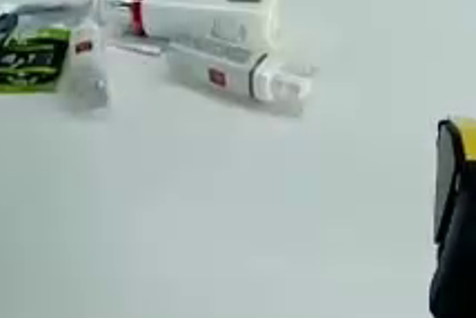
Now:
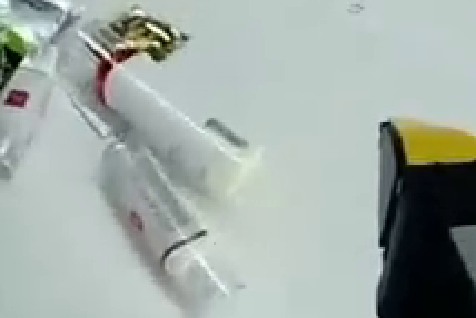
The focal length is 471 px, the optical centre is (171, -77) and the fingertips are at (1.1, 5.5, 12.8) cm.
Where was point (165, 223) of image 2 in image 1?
[235, 60]
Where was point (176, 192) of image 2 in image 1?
[231, 45]
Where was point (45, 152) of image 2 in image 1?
[118, 81]
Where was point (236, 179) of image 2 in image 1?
[266, 22]
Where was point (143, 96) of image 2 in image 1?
[173, 9]
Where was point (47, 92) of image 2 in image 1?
[101, 43]
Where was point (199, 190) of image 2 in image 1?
[244, 52]
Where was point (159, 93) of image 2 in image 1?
[184, 2]
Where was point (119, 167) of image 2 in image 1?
[182, 58]
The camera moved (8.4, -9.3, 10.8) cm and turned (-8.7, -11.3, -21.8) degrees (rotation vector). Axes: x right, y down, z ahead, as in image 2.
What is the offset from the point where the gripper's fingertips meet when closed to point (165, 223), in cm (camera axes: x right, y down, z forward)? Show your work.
In image 1: (235, 60)
Lens distortion: too large to triangulate
Depth by eye ~ 22.4 cm
Right of the camera ~ -0.3 cm
Down from the camera ~ 16.8 cm
From the fingertips = (right, down, depth) - fingertips = (-0.3, 16.8, 22.4) - (1.1, 5.5, 12.8) = (-1.4, 11.3, 9.6) cm
Between the fingers? no
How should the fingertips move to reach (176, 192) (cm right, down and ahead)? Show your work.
In image 1: (231, 45)
Lens distortion: too large to triangulate
Depth by eye ~ 24.6 cm
Right of the camera ~ 0.3 cm
Down from the camera ~ 16.0 cm
From the fingertips = (right, down, depth) - fingertips = (0.3, 16.0, 24.6) - (1.1, 5.5, 12.8) = (-0.8, 10.5, 11.8) cm
Between the fingers? no
